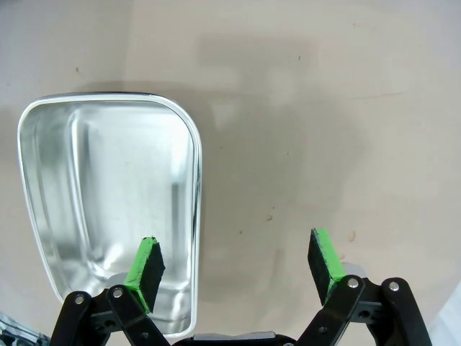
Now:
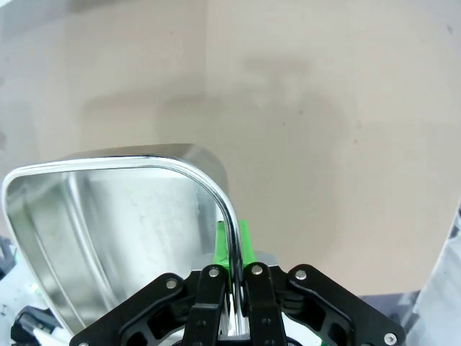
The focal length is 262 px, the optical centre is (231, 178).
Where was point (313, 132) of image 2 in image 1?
[286, 245]
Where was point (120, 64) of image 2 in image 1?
[14, 109]
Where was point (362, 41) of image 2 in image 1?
[390, 110]
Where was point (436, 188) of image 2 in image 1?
[429, 294]
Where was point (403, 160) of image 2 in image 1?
[399, 273]
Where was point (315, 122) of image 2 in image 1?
[291, 232]
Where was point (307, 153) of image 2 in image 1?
[271, 269]
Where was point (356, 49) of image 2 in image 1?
[378, 123]
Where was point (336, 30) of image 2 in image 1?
[354, 87]
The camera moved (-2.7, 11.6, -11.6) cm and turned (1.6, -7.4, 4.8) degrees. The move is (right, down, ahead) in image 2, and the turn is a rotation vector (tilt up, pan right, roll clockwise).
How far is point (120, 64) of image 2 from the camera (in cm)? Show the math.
In image 1: (14, 109)
Lens distortion: too large to triangulate
Estimated depth ~ 31.8 cm
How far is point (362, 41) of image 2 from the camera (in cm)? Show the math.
In image 1: (390, 110)
Lens distortion: too large to triangulate
Estimated depth ~ 27.4 cm
